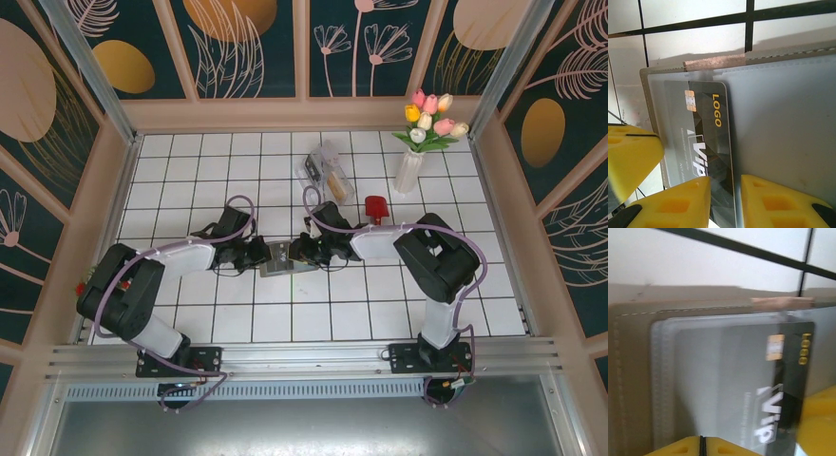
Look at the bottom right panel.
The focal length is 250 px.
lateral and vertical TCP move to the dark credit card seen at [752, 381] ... 20 millimetres right, 16 millimetres up.
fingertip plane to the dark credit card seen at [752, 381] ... 22 millimetres.
